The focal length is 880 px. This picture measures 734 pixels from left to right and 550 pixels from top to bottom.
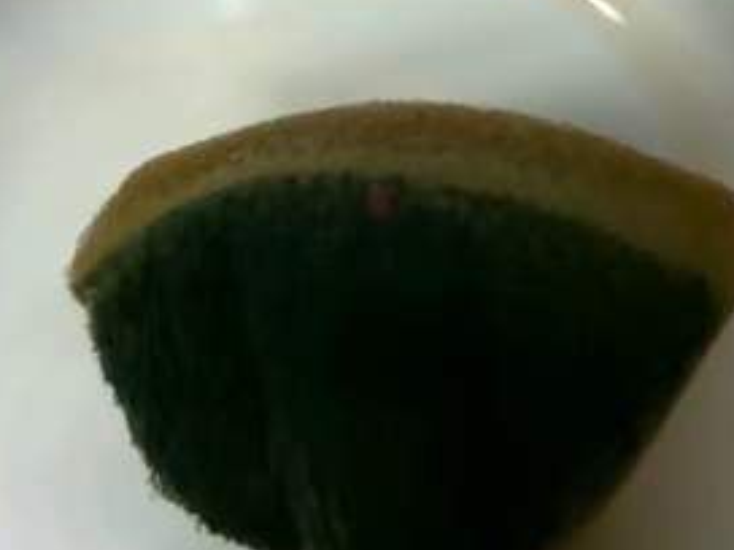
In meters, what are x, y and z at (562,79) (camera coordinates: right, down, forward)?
(0.022, -0.022, 0.097)

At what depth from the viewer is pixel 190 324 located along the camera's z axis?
76 mm

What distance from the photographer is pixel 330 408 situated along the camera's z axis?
0.236ft

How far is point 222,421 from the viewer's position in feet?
0.25

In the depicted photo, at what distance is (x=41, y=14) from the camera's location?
0.11m

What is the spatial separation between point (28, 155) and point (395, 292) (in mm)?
64

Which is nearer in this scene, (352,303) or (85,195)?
(352,303)

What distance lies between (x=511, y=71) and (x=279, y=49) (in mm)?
28

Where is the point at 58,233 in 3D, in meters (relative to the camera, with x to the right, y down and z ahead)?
(-0.039, -0.005, 0.111)

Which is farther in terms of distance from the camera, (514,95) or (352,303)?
(514,95)

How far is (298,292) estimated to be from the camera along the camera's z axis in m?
0.07

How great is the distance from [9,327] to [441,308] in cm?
6.6

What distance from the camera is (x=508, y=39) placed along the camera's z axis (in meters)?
0.10

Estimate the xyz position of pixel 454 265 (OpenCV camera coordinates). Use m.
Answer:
(0.007, -0.001, 0.069)

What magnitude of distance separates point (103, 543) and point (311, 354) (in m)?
0.05

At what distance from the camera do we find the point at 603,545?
95 millimetres

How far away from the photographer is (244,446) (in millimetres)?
77

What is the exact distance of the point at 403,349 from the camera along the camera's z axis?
0.07 meters

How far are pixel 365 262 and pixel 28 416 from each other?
0.201ft

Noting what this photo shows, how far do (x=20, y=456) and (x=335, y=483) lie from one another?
0.06 meters
